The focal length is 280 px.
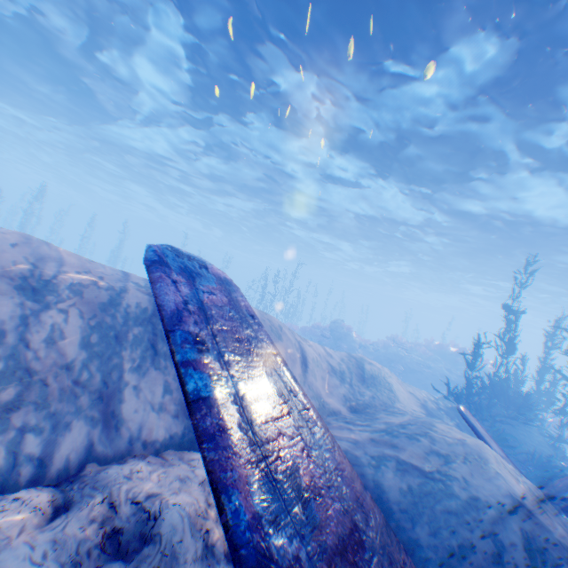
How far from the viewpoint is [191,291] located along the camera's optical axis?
11.9ft

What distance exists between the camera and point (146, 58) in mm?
13281

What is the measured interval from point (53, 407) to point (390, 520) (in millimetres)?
4915

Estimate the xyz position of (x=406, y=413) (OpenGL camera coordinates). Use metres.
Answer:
(3.18, -3.36, -7.39)

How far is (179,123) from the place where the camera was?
60.0ft

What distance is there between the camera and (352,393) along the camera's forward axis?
327 inches

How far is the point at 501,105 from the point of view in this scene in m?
10.2

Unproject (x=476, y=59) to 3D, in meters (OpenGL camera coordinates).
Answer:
(6.06, 7.07, -8.96)

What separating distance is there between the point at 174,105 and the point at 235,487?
1941 cm

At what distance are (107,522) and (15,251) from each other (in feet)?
14.1

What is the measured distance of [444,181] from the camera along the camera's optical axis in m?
15.9

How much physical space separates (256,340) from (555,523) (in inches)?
226

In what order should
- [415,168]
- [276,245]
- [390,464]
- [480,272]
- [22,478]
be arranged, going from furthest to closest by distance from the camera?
1. [276,245]
2. [480,272]
3. [415,168]
4. [390,464]
5. [22,478]

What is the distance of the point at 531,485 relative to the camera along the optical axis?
5.17 meters

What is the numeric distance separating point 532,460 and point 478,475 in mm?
7512

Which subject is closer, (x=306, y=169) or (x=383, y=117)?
(x=383, y=117)

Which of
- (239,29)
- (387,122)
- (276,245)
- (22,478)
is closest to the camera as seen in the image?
(22,478)

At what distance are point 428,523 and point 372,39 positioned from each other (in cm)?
1258

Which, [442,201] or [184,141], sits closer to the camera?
[442,201]

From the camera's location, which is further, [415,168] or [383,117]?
[415,168]

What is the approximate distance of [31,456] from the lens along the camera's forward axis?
343 centimetres

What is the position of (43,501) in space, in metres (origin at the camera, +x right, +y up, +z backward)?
(-2.46, -2.23, -2.90)

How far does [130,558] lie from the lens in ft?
8.77
